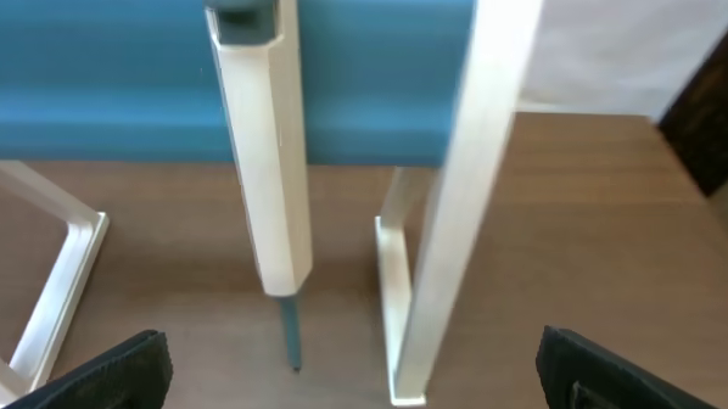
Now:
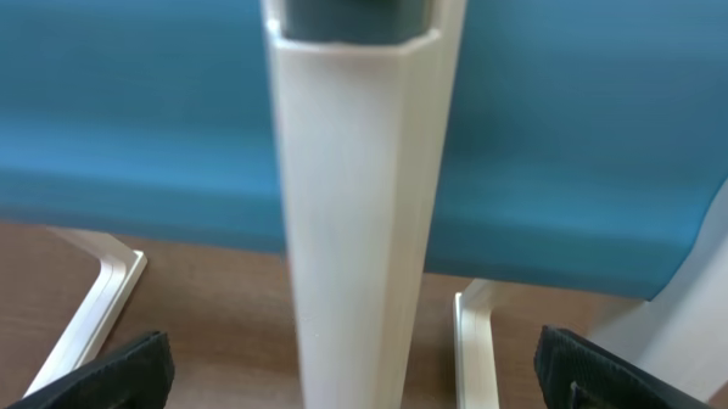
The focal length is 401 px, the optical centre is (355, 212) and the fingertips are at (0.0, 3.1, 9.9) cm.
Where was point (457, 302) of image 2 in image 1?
[377, 223]
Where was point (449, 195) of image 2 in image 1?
[316, 113]
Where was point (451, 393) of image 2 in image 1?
[377, 291]
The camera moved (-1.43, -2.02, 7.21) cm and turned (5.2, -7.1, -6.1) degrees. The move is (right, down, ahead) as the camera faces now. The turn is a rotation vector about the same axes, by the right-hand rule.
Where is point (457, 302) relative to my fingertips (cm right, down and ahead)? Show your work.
In image 1: (377, 223)
Lens distortion: small
Corrected for the turn = (377, 223) rotated by (-5.2, 7.1, 6.1) degrees = (424, 265)
Disparity in y = 265 - 302 = -37 px
Pixels from centre = 265 - 212 = 53 px
Depth = (focal length × move down - pixels from centre × move ahead) / disparity = (401 × (-2.02) - 53 × 7.21) / (-37) = (-810.02 - 382.13) / (-37) = -1192.15 / (-37) = 32.2 cm
Right of the camera = (x - centre x) × depth / focal length = (457 - 355) × 32.2 / 401 = 8.2 cm
Down from the camera = (y - centre y) × depth / focal length = (302 - 212) × 32.2 / 401 = 7.2 cm
Offset = (right, down, depth) - fingertips = (8.2, 7.2, 32.2) - (0.0, 3.1, 9.9) = (8.2, 4.1, 22.3) cm
Is that point where the fingertips would close? no
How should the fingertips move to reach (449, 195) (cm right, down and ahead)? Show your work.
In image 1: (316, 113)
Lens distortion: small
Corrected for the turn = (316, 113) rotated by (-5.2, 7.1, 6.1) degrees = (375, 150)
Disparity in x = 375 - 449 = -74 px
Pixels from centre = 375 - 355 = 20 px
Depth = (focal length × move right - pixels from centre × move ahead) / disparity = (401 × (-1.43) - 20 × 7.21) / (-74) = (-573.43 - 144.2) / (-74) = -717.63 / (-74) = 9.7 cm
Right of the camera = (x - centre x) × depth / focal length = (449 - 355) × 9.7 / 401 = 2.3 cm
Down from the camera = (y - centre y) × depth / focal length = (195 - 212) × 9.7 / 401 = -0.4 cm
Offset = (right, down, depth) - fingertips = (2.3, -0.4, 9.7) - (0.0, 3.1, 9.9) = (2.3, -3.5, -0.2) cm
Is that point where the fingertips would close? no
